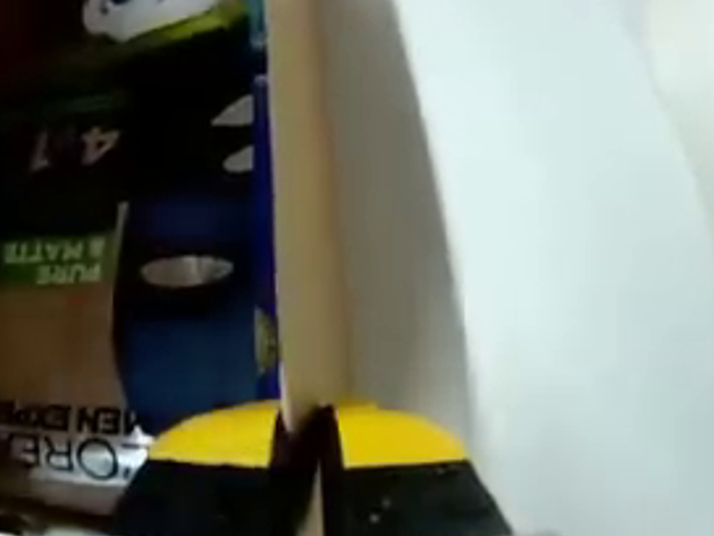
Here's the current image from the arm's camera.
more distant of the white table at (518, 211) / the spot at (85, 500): the white table at (518, 211)
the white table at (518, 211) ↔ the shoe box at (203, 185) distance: 113 mm
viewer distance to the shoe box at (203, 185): 155 mm
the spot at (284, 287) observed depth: 113 mm
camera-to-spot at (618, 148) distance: 196 mm
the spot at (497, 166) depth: 205 mm
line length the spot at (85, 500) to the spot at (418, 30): 226 mm
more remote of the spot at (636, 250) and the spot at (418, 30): the spot at (418, 30)
